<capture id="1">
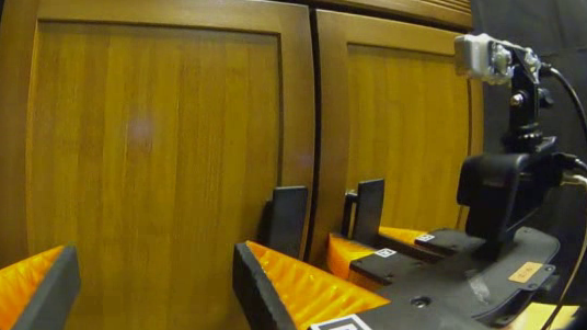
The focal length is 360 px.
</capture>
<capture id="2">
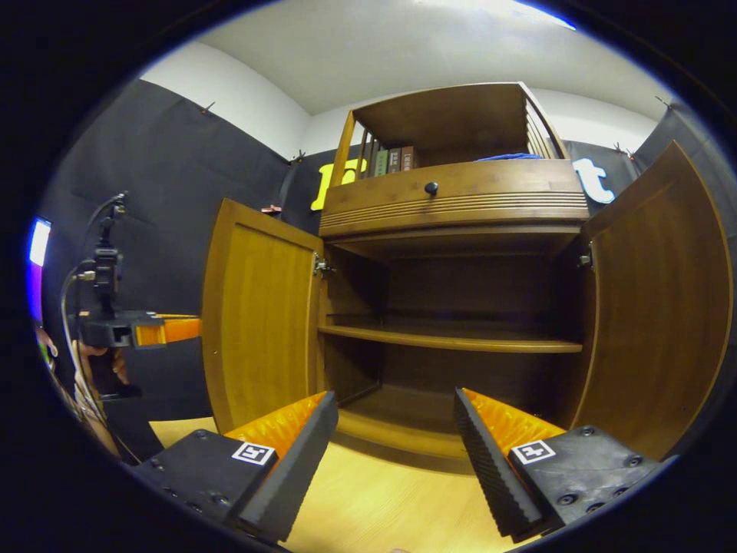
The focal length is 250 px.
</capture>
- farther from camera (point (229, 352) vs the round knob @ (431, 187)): the round knob @ (431, 187)
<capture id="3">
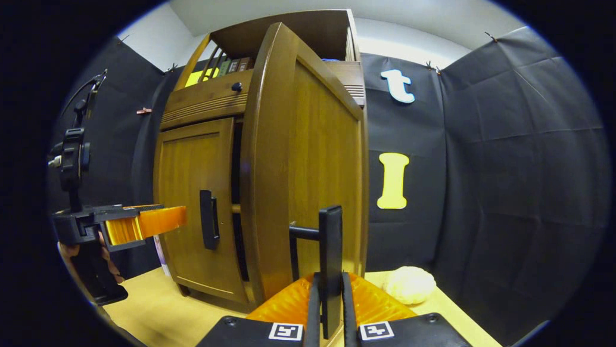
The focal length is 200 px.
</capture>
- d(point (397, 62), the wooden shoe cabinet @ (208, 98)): 1.19 m
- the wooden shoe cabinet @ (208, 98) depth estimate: 0.42 m
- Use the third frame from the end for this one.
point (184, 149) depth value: 0.28 m
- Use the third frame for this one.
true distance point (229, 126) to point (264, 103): 0.32 m
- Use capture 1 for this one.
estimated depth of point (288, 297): 0.12 m
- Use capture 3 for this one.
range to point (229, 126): 0.40 m
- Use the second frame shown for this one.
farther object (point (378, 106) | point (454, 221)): point (378, 106)
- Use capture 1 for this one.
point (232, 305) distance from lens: 0.33 m
